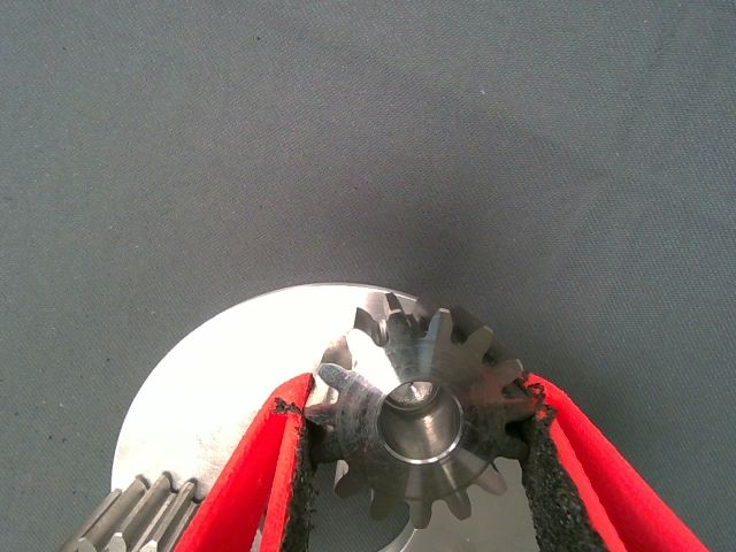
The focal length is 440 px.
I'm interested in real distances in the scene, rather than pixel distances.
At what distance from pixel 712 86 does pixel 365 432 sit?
0.142 m

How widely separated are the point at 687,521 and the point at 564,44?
0.525ft

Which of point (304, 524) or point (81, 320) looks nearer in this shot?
point (304, 524)

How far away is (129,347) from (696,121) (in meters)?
0.183

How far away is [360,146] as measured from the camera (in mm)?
129

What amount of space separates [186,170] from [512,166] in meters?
0.095

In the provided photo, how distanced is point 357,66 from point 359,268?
0.192ft

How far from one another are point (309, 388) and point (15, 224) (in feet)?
0.344

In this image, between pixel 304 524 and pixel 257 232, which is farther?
pixel 257 232

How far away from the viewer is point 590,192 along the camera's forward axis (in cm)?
13.4

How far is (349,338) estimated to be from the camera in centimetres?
8.2

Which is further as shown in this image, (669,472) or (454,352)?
(669,472)

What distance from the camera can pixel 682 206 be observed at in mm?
135

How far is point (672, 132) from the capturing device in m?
0.132

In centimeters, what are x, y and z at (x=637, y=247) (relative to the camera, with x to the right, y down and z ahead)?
(8.2, -0.7, 13.7)

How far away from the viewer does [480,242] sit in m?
0.134

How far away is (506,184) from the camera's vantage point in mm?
133

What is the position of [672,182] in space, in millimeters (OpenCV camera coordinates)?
(91, -27, 134)

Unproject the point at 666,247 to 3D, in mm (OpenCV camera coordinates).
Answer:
(91, -7, 137)

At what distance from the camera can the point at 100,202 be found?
125 millimetres

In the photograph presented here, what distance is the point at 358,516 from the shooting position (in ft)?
0.461
